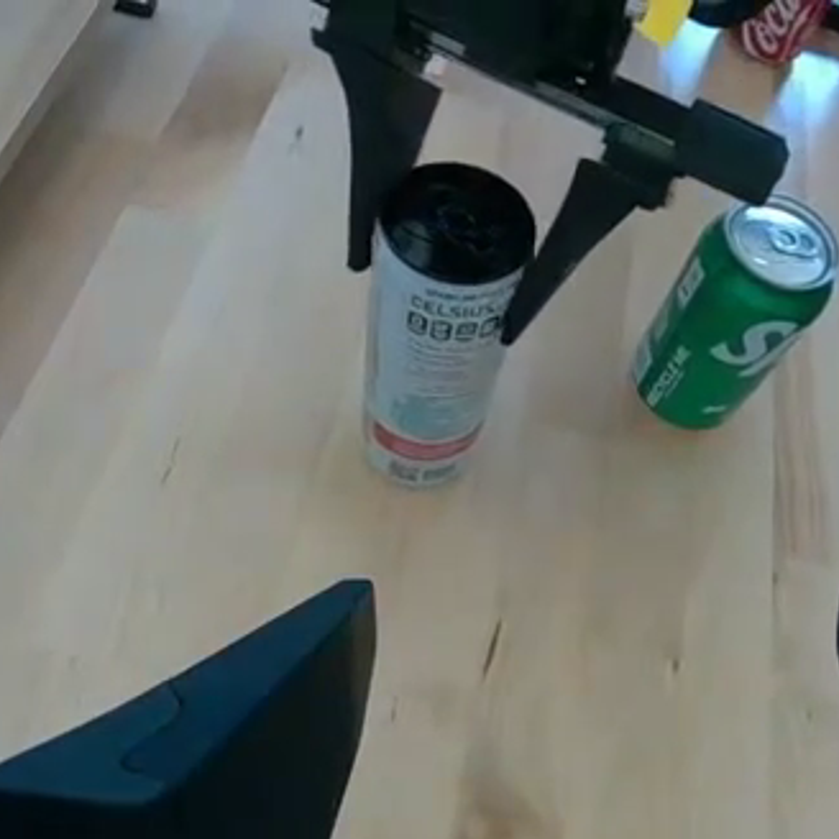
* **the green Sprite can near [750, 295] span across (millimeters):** 59
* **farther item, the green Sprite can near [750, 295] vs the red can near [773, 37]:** red can
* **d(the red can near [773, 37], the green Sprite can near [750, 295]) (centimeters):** 36.5
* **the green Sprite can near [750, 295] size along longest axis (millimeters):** 126
